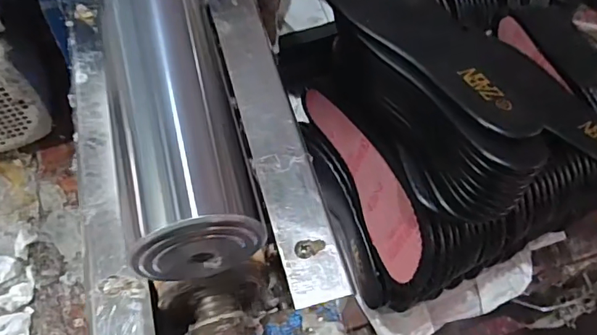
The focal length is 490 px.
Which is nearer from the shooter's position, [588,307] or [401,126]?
[401,126]

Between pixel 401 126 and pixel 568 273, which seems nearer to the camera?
pixel 401 126

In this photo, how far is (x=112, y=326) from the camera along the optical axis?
235 millimetres

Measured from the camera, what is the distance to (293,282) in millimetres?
239

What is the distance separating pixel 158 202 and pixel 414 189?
25.0 centimetres

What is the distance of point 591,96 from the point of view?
18.22 inches

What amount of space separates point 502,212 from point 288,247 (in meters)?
0.199

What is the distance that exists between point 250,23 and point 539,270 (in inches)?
16.40

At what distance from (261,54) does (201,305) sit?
6.42 inches

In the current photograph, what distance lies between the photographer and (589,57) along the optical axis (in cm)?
49.1

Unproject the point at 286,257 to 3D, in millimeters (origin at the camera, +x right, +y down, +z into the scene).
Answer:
(-6, 45, 247)

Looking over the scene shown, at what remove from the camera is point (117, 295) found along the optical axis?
0.796ft

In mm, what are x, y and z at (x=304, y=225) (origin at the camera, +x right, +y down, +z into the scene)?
(3, 30, 256)

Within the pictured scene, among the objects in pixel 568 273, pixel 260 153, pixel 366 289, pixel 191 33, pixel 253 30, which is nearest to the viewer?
pixel 191 33

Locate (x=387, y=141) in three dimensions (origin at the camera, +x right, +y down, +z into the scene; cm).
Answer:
(7.6, -2.2, 41.2)

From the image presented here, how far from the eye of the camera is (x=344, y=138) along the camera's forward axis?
1.519ft

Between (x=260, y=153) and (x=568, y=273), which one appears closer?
(x=260, y=153)

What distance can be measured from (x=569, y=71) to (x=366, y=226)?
0.258m

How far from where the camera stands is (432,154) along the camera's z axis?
0.377 metres

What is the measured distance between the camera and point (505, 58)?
45.4 centimetres

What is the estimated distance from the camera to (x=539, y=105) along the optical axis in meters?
0.428

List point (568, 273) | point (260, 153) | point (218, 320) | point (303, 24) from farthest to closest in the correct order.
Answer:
point (303, 24) → point (568, 273) → point (260, 153) → point (218, 320)

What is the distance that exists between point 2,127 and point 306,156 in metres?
0.397
